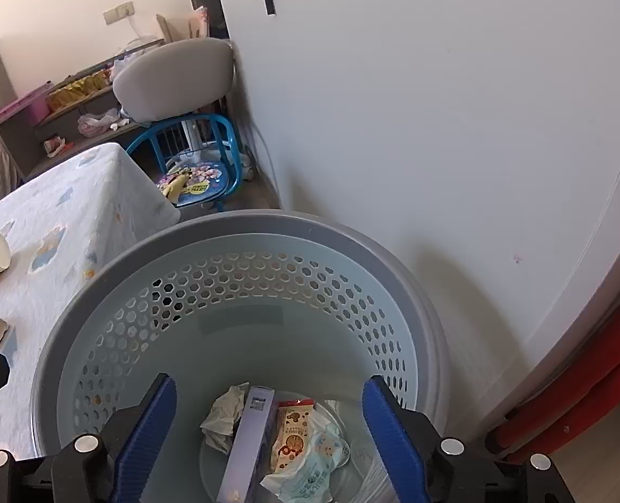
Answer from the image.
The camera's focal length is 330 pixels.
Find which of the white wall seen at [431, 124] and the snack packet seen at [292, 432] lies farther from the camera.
the snack packet
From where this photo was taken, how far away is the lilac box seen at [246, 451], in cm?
approximately 30 centimeters
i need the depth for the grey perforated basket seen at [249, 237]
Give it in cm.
approximately 27 centimeters
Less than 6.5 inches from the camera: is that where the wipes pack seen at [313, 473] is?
no
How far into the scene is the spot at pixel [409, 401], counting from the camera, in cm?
approximately 17 centimeters
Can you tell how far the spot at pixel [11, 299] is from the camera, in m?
approximately 0.25 meters
